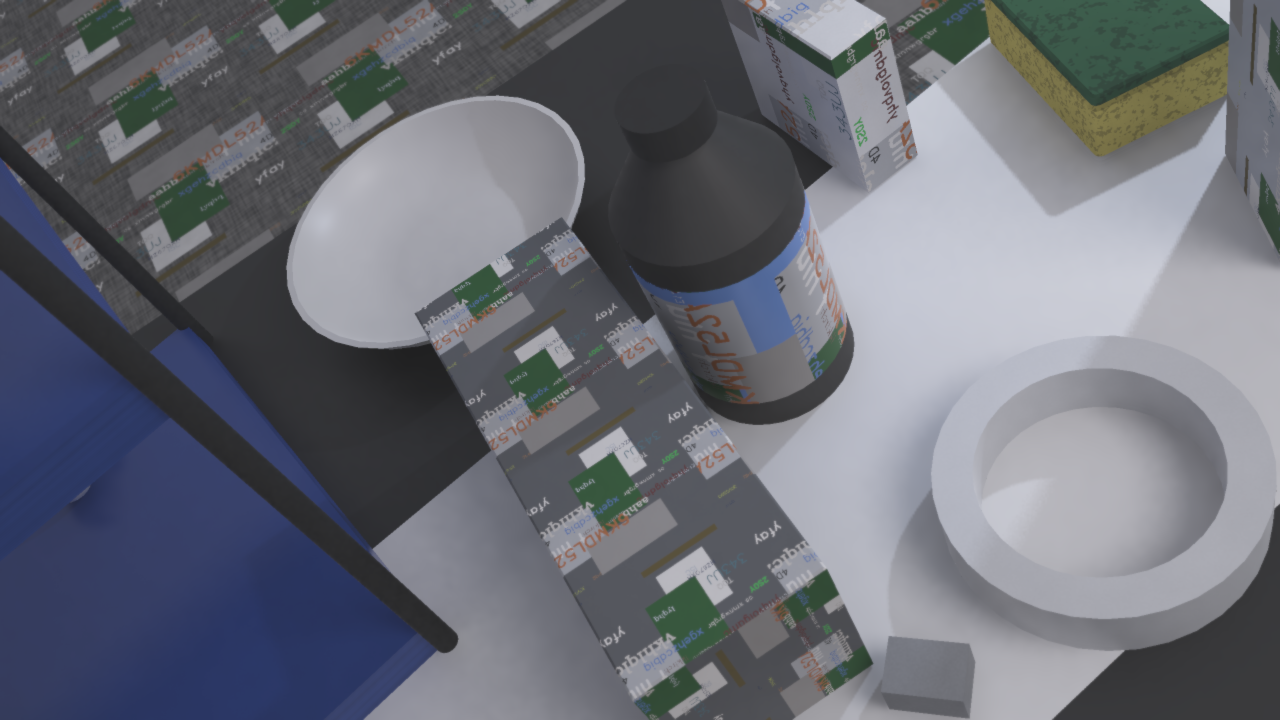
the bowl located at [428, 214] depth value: 611 mm
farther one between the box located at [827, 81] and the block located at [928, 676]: the box
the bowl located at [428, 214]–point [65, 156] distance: 1908 mm
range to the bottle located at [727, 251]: 403 mm
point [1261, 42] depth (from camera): 403 mm
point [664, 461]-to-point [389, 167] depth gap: 222 mm
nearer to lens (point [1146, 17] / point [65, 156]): point [1146, 17]
